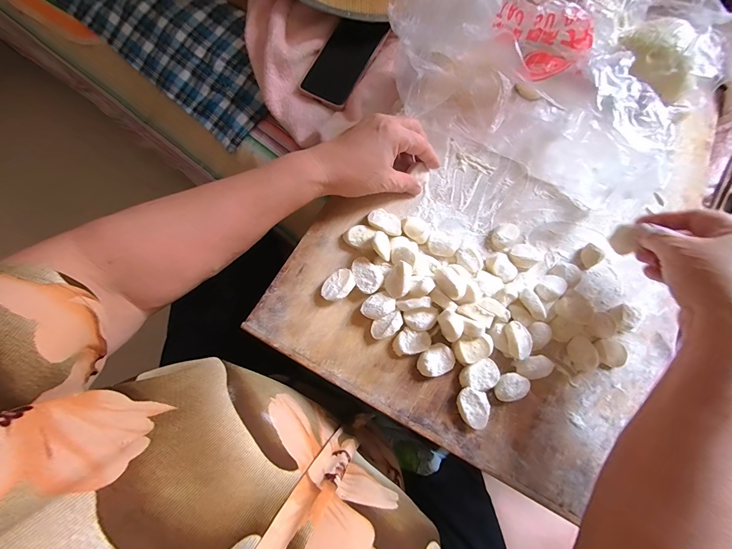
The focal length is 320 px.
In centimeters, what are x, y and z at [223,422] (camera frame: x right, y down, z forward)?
(-9.4, 9.7, 21.3)

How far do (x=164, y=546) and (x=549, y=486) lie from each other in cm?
29.0

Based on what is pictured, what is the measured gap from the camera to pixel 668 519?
193 mm

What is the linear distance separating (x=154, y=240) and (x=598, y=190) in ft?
1.410

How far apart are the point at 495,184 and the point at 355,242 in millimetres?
183

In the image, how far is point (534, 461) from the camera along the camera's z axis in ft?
0.941

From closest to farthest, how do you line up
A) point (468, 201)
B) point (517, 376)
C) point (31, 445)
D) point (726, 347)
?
point (31, 445), point (726, 347), point (517, 376), point (468, 201)

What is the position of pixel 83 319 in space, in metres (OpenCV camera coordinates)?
(-0.181, 0.029, 0.208)

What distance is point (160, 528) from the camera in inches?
6.00

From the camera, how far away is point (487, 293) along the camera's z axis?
1.027ft

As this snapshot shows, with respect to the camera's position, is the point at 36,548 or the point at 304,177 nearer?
the point at 36,548

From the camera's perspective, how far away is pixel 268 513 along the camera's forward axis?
7.72 inches

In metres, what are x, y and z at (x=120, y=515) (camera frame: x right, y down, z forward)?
(-0.111, 0.108, 0.146)

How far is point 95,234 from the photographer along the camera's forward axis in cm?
22.6

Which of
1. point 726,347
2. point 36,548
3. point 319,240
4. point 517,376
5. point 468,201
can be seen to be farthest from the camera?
point 468,201

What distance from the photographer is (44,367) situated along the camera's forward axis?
182 millimetres

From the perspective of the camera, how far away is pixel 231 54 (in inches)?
19.23

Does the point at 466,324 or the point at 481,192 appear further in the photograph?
the point at 481,192

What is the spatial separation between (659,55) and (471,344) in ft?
1.424

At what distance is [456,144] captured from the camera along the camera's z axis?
389 millimetres

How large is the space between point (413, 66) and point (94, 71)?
594 mm

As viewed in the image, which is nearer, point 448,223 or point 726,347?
point 726,347

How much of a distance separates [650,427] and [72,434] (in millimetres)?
353
